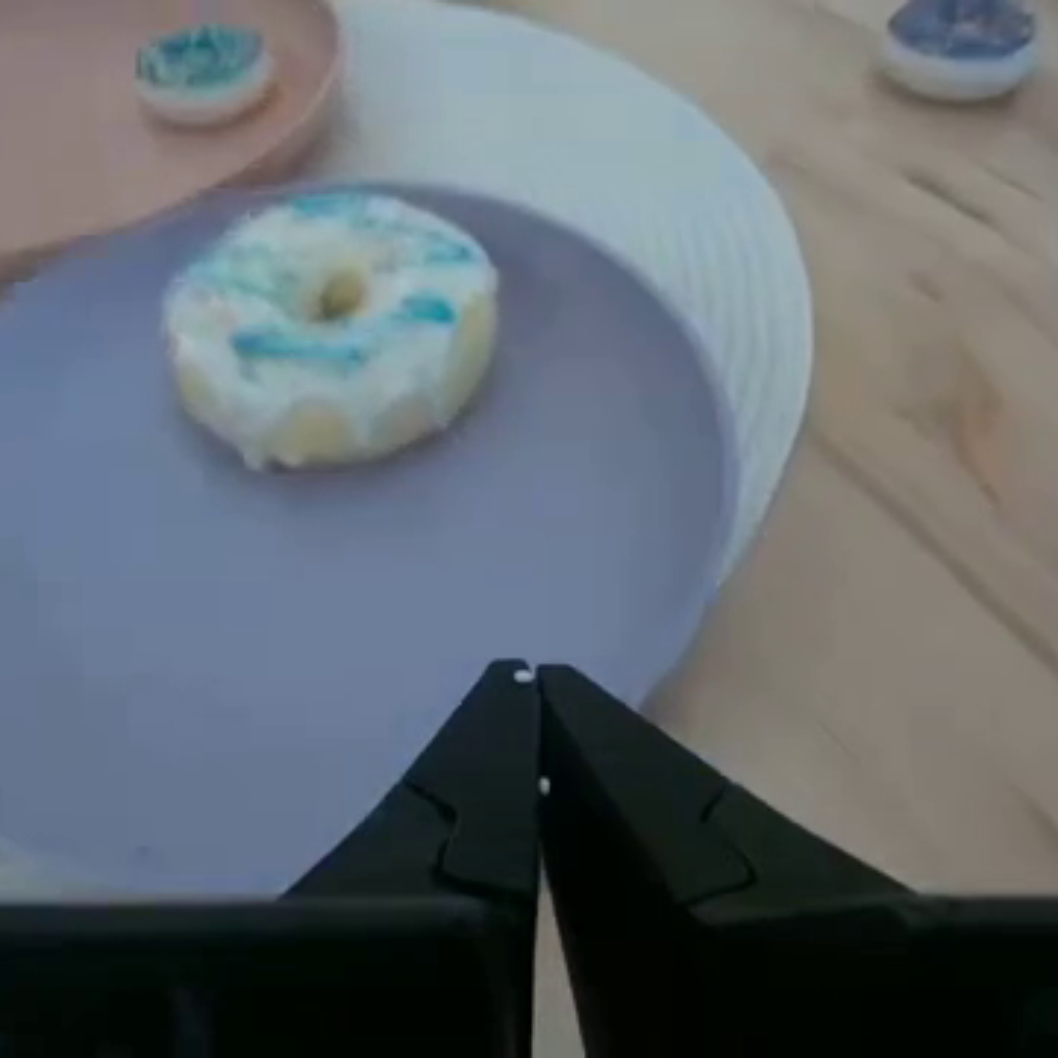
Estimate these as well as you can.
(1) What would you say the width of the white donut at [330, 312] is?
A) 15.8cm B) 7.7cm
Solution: B
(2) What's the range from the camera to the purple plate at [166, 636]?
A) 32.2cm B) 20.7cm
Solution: B
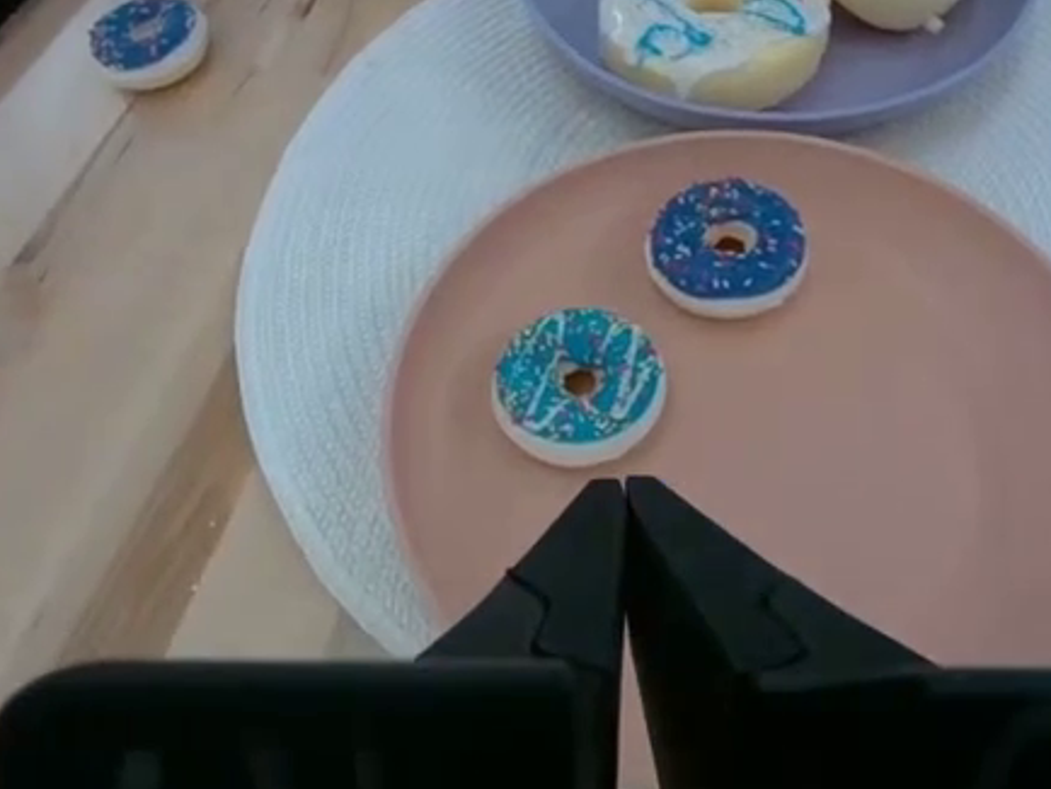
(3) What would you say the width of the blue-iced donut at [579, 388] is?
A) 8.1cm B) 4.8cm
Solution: B
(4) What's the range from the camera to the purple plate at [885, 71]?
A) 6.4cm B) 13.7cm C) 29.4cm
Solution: C
